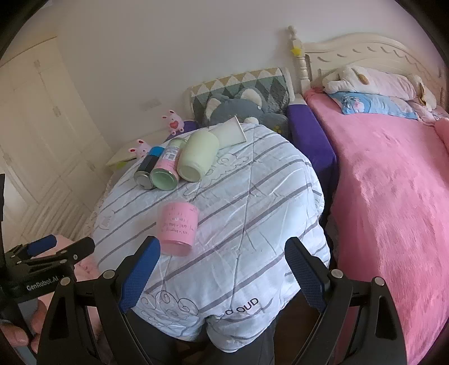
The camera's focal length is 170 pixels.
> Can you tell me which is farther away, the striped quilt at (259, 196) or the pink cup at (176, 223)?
The farther one is the striped quilt.
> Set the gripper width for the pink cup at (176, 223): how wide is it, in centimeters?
Maybe 5.9 cm.
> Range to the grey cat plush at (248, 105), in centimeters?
About 90.6 cm from the camera.
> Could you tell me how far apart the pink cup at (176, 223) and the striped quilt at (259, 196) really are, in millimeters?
Around 141 mm, point to point.
